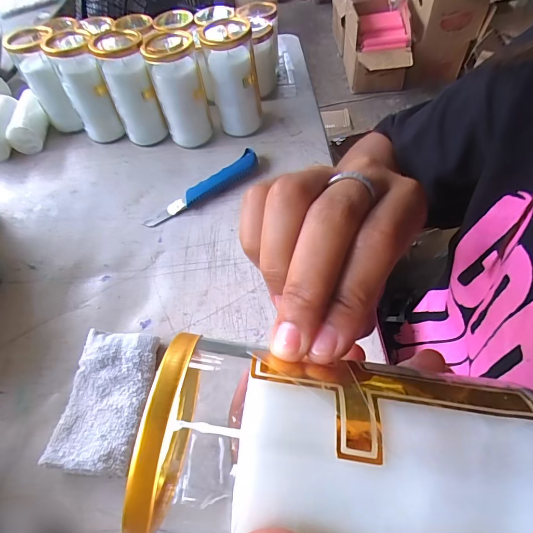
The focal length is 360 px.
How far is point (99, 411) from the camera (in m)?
0.320
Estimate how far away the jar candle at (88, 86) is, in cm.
53.3
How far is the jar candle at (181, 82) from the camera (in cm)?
50.0
